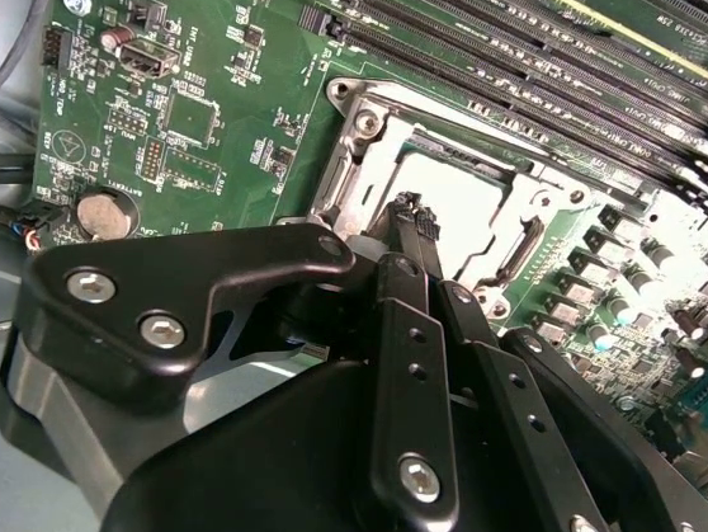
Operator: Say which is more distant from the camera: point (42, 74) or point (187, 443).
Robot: Point (42, 74) sits farther back.
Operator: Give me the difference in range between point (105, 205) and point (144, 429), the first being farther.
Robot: by 12.2cm
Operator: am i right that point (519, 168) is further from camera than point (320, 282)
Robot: yes
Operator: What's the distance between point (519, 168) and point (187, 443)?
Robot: It's about 15.1cm.
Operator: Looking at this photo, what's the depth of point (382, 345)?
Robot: That's 8.8cm.
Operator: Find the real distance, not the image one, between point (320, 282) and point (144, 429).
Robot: Approximately 5.0cm.
